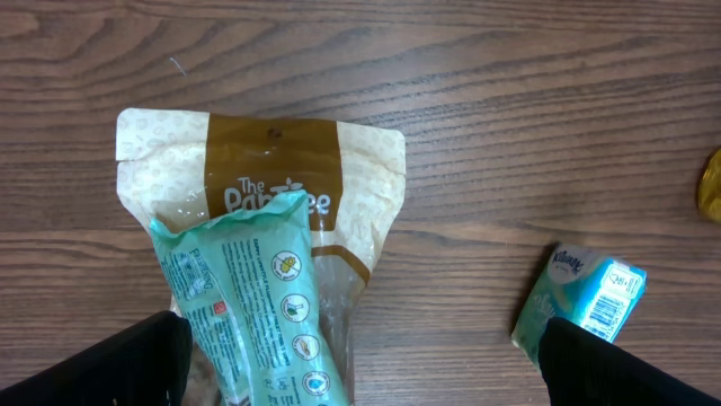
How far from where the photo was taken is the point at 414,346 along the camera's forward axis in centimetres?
24.0

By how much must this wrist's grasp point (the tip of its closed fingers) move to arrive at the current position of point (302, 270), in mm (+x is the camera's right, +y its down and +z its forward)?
(-24, -6, 61)

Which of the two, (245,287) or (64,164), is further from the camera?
(64,164)

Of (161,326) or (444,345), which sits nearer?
(161,326)

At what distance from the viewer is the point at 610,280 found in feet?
0.625

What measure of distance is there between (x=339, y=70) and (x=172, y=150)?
0.104 meters

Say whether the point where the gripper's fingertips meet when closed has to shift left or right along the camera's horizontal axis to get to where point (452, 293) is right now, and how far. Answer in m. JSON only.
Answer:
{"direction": "right", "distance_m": 0.060}

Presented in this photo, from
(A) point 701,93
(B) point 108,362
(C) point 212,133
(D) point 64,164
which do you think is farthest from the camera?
(A) point 701,93

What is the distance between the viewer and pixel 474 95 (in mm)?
228

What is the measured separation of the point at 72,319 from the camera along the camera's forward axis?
0.720 ft

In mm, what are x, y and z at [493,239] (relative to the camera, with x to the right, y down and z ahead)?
(86, 23, 238)

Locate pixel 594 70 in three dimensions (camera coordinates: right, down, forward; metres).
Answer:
(0.150, -0.086, 0.233)

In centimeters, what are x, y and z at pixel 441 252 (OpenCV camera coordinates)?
(5.1, 3.1, 23.6)

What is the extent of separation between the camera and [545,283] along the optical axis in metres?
0.226

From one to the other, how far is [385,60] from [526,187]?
4.76 inches

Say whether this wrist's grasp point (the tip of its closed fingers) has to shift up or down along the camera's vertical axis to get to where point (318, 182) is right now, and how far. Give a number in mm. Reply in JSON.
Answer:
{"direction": "up", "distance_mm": 45}

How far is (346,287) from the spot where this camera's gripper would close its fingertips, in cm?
10.7

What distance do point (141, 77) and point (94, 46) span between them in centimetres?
3.0

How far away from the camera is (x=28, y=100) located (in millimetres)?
206

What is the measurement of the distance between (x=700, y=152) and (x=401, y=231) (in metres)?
0.210

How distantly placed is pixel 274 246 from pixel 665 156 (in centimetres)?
26.1

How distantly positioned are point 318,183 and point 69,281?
16.6cm

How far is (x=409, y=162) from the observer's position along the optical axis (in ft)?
0.749

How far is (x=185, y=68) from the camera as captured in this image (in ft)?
0.696

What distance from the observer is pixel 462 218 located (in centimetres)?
23.5

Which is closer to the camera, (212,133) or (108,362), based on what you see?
(108,362)

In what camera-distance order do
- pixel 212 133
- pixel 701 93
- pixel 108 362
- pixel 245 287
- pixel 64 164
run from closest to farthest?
1. pixel 108 362
2. pixel 245 287
3. pixel 212 133
4. pixel 64 164
5. pixel 701 93
